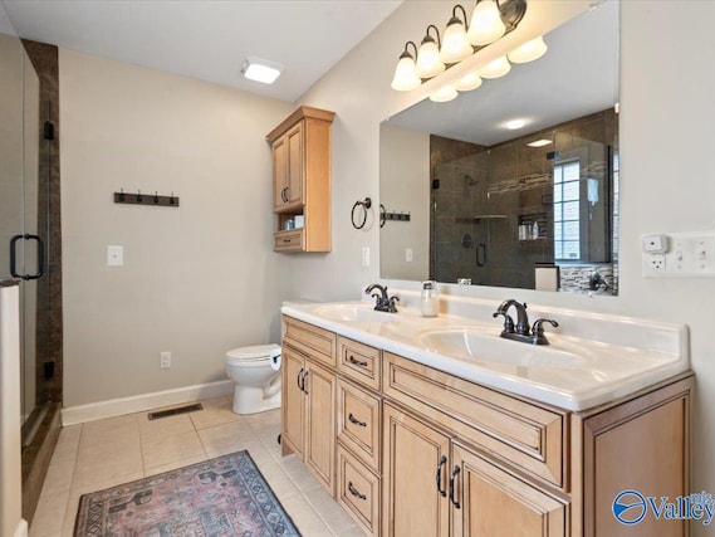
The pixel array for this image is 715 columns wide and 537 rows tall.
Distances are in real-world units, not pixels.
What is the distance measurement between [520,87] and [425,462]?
140 centimetres

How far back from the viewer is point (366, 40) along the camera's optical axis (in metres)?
2.27

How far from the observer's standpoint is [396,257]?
2.06 meters

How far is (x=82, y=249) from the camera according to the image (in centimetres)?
235

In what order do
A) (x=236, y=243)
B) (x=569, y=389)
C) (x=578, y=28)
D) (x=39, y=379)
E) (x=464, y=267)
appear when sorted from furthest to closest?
(x=236, y=243) > (x=39, y=379) > (x=464, y=267) > (x=578, y=28) > (x=569, y=389)

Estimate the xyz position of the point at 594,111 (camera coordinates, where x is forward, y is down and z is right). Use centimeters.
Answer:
(122, -51, 77)

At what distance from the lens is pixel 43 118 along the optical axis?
2.21 meters

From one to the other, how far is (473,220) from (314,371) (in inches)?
38.8

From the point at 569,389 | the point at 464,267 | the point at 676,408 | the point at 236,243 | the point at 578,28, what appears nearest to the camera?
the point at 569,389

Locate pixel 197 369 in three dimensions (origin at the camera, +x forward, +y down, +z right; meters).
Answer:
(2.76, 0.78, -1.25)

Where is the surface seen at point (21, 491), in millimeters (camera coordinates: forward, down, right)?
(1357, 872, -1316)

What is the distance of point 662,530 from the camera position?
0.94 meters

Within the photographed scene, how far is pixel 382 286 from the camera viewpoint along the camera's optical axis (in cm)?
210

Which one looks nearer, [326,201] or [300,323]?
[300,323]

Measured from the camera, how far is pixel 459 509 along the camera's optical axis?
3.14 ft

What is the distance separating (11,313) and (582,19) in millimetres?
2197

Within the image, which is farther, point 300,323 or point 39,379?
point 39,379

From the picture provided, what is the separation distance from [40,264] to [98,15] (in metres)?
1.49

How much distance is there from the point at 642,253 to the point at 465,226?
69 cm

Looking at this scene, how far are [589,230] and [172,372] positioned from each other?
9.03 feet

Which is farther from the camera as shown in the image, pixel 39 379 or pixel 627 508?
pixel 39 379

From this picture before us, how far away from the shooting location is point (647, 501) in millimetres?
888

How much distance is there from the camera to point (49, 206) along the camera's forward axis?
2.25 m
